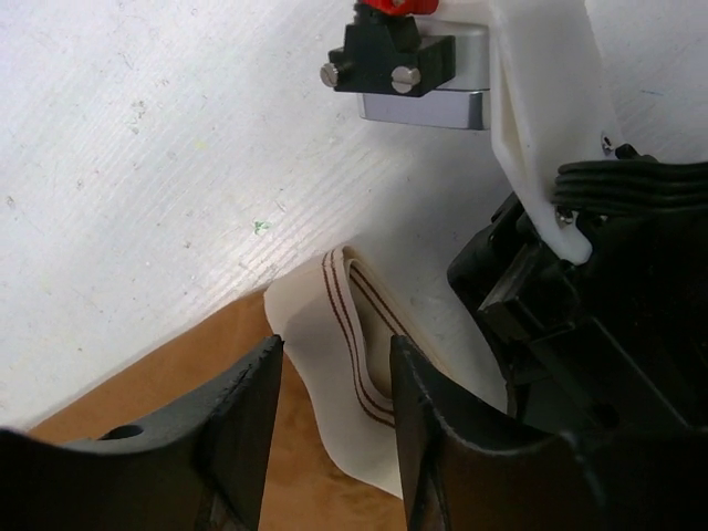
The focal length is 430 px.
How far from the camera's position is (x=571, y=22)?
0.101 metres

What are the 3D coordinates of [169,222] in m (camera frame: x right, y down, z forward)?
(-0.081, -0.020, 0.181)

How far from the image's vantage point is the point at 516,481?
0.044 m

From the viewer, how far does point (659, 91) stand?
0.152 meters

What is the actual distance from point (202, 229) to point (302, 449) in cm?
10.3

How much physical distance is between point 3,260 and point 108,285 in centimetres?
5.1

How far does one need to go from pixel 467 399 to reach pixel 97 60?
188 mm

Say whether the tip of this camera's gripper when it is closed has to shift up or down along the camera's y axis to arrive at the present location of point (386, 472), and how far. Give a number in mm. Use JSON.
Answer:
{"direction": "down", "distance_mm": 56}

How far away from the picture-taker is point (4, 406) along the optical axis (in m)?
0.209

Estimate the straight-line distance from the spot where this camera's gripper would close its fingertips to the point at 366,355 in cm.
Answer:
2.0

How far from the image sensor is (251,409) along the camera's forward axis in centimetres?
9.9

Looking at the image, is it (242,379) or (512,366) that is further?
(512,366)

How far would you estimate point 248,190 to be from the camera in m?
0.175

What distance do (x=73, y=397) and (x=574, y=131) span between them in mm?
234

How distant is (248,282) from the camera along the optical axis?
18.3cm

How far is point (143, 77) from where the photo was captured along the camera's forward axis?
0.170 m

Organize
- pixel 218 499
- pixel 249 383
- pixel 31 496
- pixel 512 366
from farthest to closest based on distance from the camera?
pixel 512 366 > pixel 249 383 > pixel 218 499 > pixel 31 496

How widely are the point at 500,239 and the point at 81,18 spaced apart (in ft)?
0.601

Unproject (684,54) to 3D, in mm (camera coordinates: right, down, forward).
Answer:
(112, -75, 149)

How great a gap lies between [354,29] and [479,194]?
9.0 cm

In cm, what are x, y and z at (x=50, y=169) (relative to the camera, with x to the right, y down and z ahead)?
(-13.3, -4.2, 18.2)

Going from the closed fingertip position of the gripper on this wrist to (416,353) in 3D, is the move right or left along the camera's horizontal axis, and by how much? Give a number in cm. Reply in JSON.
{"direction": "right", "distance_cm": 2.4}

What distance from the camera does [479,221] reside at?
0.549ft

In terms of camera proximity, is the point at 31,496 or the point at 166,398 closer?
the point at 31,496

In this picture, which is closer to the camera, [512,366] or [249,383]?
[249,383]

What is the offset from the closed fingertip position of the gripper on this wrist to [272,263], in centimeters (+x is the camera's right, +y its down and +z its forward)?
(-2.9, -2.7, 3.2)

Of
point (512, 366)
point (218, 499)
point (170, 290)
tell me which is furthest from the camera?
point (170, 290)
